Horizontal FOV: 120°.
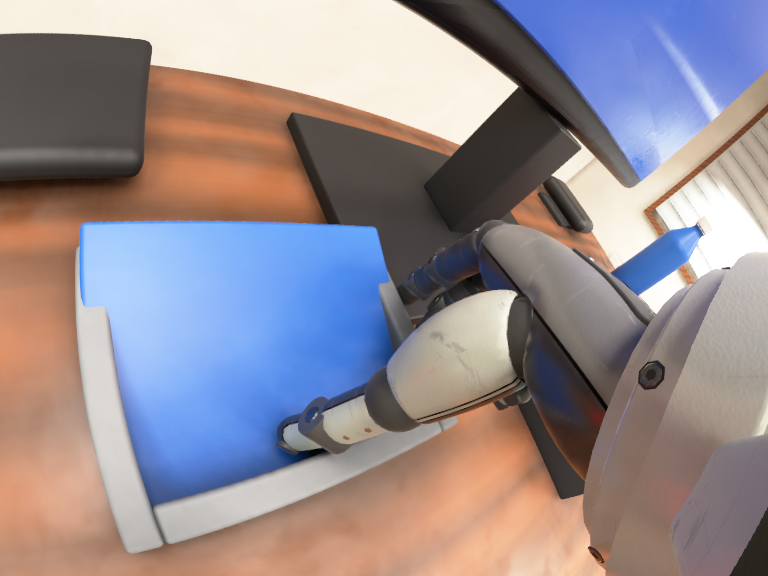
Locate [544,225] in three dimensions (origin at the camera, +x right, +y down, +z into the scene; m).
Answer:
(0.238, -0.093, 0.501)

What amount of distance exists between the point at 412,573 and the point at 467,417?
3.81 inches

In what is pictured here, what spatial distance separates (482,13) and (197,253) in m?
0.147

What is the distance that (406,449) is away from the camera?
0.434 ft

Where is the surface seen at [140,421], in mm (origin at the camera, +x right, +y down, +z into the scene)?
(-76, 41, 91)

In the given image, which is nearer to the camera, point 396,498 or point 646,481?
point 646,481

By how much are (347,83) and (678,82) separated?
1.314 meters

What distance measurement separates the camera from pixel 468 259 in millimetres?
126

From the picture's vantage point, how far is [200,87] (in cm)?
22.2

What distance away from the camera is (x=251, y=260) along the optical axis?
0.133 meters

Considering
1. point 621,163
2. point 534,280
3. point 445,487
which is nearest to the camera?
point 534,280

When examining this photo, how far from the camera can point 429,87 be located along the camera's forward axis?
1.454 meters

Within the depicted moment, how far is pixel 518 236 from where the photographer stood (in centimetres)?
9.4

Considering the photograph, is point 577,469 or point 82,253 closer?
point 577,469

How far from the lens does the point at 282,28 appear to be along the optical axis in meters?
0.951

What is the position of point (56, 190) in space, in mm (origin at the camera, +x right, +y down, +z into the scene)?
(-158, -47, 121)

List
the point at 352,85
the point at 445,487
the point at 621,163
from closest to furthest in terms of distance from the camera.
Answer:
1. the point at 445,487
2. the point at 621,163
3. the point at 352,85

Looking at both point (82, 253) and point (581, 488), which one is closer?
point (82, 253)

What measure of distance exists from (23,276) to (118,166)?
65 mm

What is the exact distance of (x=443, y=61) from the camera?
1337mm

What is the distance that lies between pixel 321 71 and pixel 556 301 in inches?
55.03

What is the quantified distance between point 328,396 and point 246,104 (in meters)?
0.226

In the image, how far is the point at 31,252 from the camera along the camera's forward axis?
10.3 cm
